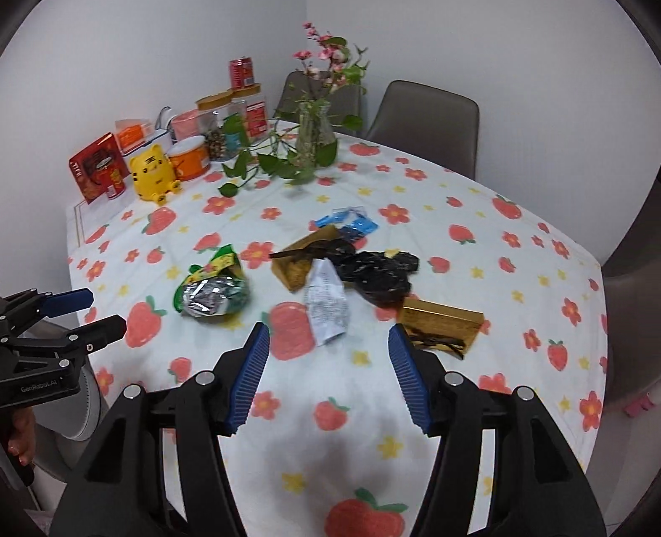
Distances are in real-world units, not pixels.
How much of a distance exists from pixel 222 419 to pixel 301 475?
20.5 centimetres

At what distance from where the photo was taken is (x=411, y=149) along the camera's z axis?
0.905m

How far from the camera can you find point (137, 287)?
334 mm

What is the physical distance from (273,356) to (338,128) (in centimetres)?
99.3

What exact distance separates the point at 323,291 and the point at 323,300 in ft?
0.041

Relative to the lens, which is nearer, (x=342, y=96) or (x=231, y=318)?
(x=231, y=318)

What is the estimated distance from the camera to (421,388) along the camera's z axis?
0.254 ft

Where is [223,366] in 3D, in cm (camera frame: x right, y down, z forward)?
(-3.9, 3.6, 8.5)

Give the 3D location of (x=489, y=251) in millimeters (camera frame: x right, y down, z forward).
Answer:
(274, -29, 385)

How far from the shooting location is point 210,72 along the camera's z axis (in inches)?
28.03

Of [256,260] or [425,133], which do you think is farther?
[425,133]

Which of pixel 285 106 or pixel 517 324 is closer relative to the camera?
pixel 517 324

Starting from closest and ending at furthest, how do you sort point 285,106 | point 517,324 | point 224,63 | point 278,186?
point 517,324
point 278,186
point 224,63
point 285,106

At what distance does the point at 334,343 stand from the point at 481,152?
101.6cm

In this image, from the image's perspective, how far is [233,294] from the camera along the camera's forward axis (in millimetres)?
282

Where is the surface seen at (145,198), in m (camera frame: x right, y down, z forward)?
(-0.439, -0.163, 0.482)

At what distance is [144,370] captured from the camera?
251 mm

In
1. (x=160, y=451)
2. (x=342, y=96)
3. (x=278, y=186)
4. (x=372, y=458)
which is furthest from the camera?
(x=342, y=96)

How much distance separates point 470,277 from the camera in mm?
350

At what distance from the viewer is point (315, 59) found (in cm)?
100.7

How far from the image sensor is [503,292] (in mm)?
330

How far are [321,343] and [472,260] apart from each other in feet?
0.893

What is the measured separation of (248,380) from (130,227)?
54.3cm
